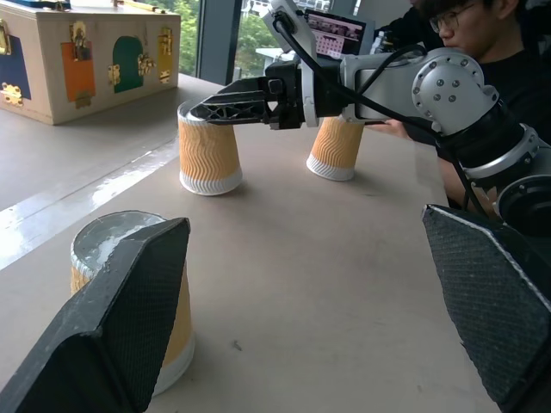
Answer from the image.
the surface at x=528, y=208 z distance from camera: 28.5 centimeters
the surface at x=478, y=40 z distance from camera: 79.3 centimeters
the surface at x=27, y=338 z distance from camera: 19.9 centimeters
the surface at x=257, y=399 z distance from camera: 19.5 centimeters
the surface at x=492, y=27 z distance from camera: 78.1 centimeters
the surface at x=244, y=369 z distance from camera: 21.0 centimeters
